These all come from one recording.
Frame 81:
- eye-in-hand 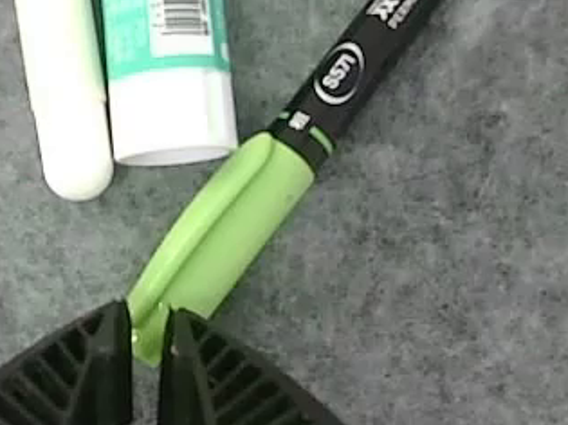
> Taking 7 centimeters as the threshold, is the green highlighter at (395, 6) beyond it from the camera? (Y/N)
Y
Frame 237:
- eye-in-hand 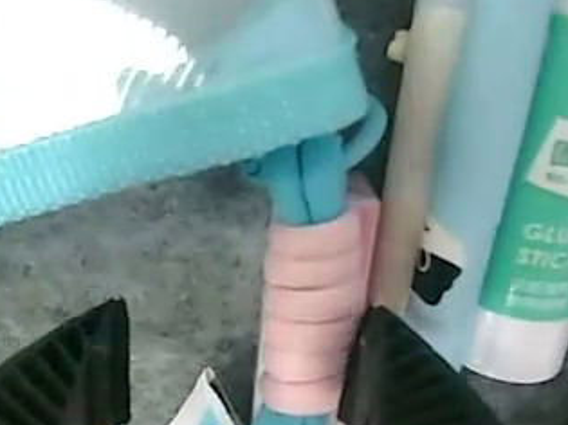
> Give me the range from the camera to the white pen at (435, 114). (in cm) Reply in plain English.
The camera sees the white pen at (435, 114) at a depth of 12.9 centimeters.
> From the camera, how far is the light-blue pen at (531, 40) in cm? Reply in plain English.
From where the picture was taken, the light-blue pen at (531, 40) is about 11.7 centimeters away.
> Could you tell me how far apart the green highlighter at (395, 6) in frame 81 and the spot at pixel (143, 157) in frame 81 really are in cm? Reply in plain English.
The distance of the green highlighter at (395, 6) in frame 81 from the spot at pixel (143, 157) in frame 81 is about 5.1 centimeters.
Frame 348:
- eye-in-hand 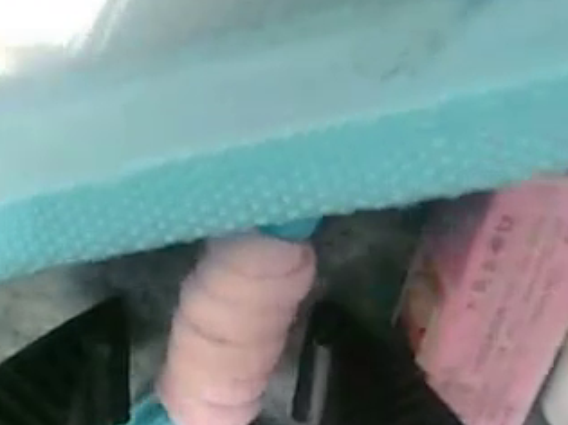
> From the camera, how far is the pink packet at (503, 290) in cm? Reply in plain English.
The range from the camera to the pink packet at (503, 290) is 10.2 centimeters.
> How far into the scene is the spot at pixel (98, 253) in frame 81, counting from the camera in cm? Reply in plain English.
The spot at pixel (98, 253) in frame 81 lies at roughly 13.5 centimeters from the camera.
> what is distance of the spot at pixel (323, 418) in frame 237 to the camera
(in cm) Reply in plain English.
The camera sees the spot at pixel (323, 418) in frame 237 at a depth of 13.8 centimeters.
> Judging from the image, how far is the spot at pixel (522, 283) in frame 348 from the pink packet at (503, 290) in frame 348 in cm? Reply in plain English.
As the crow flies, the spot at pixel (522, 283) in frame 348 to the pink packet at (503, 290) in frame 348 is 0.2 centimeters.
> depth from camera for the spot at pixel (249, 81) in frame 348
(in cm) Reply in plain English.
The distance from the camera to the spot at pixel (249, 81) in frame 348 is 10.1 centimeters.
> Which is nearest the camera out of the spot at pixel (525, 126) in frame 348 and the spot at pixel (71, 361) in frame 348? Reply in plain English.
Depth-wise, of the spot at pixel (525, 126) in frame 348 and the spot at pixel (71, 361) in frame 348, the nearer is the spot at pixel (525, 126) in frame 348.
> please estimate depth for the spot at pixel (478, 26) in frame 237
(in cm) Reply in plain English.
The distance from the camera to the spot at pixel (478, 26) in frame 237 is 12.0 centimeters.
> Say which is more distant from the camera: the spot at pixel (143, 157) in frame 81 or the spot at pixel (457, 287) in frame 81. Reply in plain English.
Comparing the spot at pixel (457, 287) in frame 81 and the spot at pixel (143, 157) in frame 81, the more distant object is the spot at pixel (457, 287) in frame 81.
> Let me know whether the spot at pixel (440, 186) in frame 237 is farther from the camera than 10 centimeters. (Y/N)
Y
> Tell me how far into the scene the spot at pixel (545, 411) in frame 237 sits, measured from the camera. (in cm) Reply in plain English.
The z-distance from the camera to the spot at pixel (545, 411) in frame 237 is 16.3 centimeters.
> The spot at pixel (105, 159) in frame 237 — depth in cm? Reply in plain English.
The spot at pixel (105, 159) in frame 237 is at a depth of 11.4 centimeters.
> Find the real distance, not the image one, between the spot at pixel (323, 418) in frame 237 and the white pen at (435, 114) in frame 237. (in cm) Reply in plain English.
Between the spot at pixel (323, 418) in frame 237 and the white pen at (435, 114) in frame 237, the distance is 5.3 centimeters.
